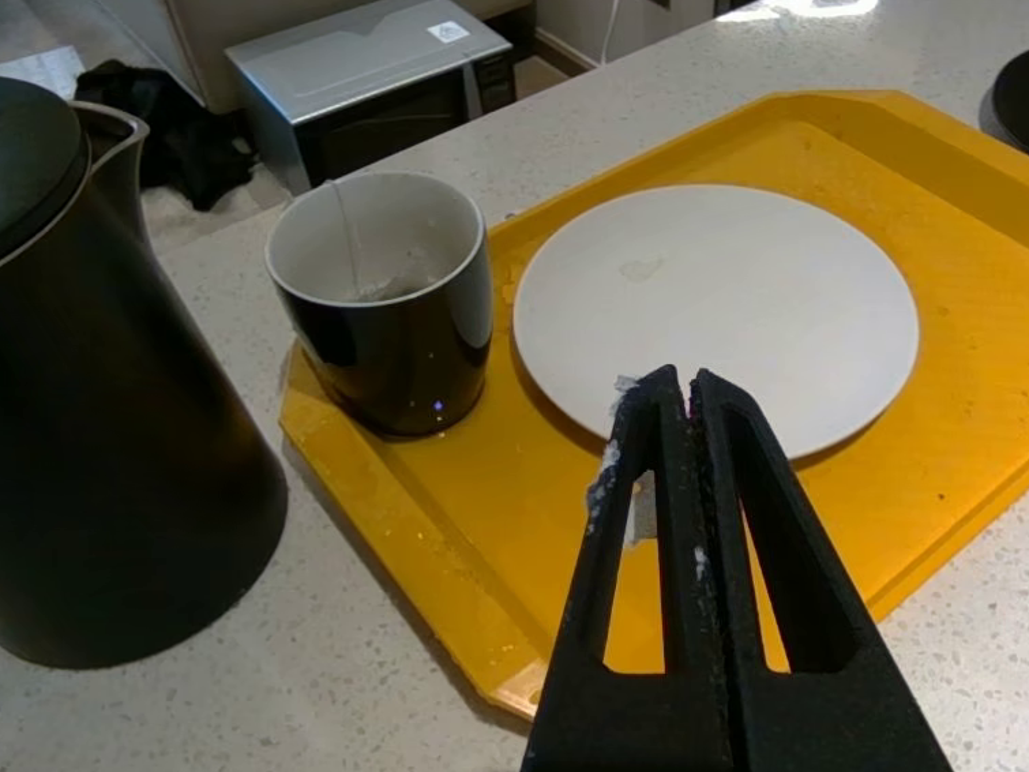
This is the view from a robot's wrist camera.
farther from lens, the mug or the white plate ... The white plate
breadth of the mug ... 8.5 centimeters
true length of the mug ... 12.0 centimeters
